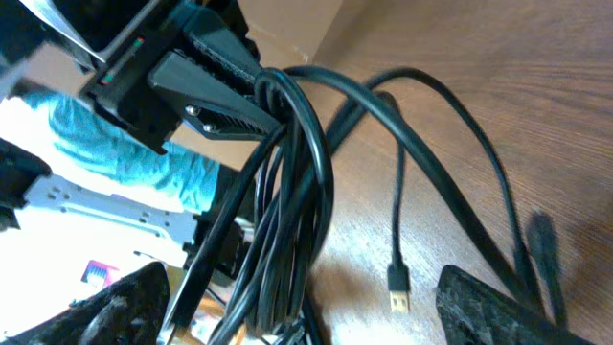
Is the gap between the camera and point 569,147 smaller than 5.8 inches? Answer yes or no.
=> no
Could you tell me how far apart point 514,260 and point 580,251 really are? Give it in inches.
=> 1.6 inches
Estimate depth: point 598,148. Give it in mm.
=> 207 millimeters
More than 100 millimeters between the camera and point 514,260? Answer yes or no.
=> yes
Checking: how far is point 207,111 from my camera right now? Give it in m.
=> 0.176 meters
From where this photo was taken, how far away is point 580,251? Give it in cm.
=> 19.2 centimeters
